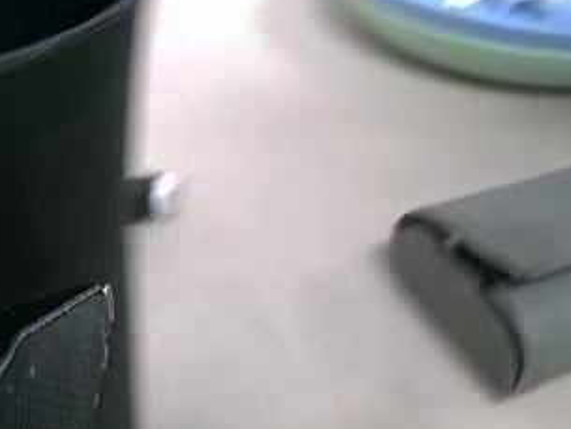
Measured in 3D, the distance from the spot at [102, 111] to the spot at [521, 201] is 13.7 cm.
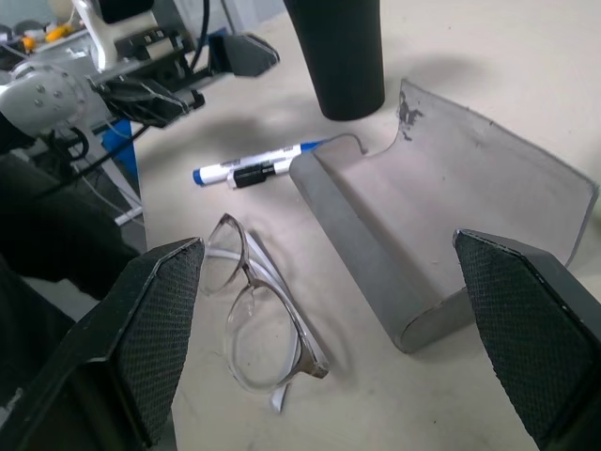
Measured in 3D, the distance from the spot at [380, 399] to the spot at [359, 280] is 5.6 cm.
